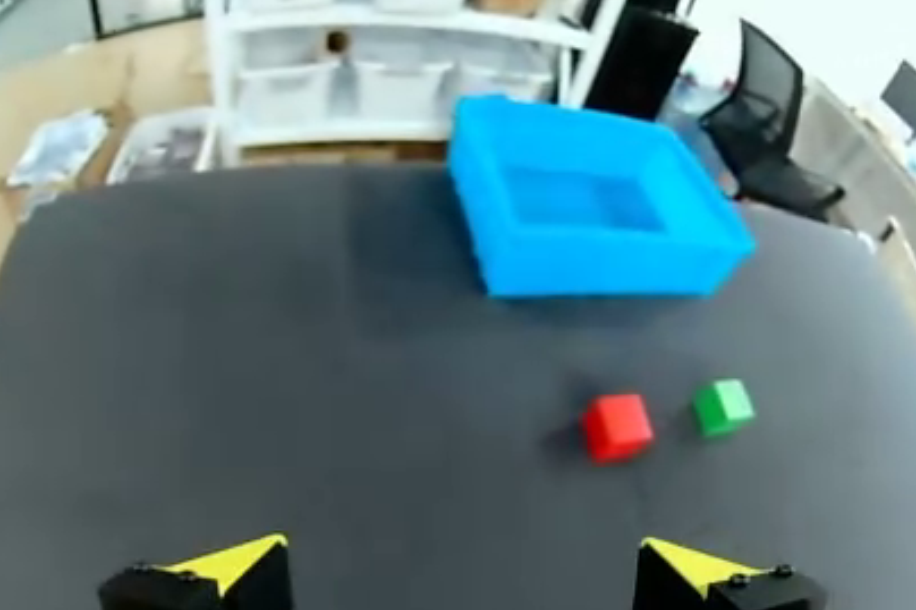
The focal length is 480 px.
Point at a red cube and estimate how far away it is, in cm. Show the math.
Pixel: (615, 420)
Edges: (609, 397), (624, 457)
Span in pixels = √((624 - 609)² + (457 - 397)²) = 62 px
Actual span ≈ 3.8 cm
Distance = focal length × actual span / span in pixels = 480 × 3.8 / 62 = 29.4 cm
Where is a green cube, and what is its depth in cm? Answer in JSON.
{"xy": [722, 404], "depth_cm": 30.3}
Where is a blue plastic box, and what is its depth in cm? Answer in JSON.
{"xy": [586, 200], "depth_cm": 42.2}
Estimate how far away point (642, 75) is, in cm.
140.6
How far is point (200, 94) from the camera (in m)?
1.534
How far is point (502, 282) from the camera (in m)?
0.326
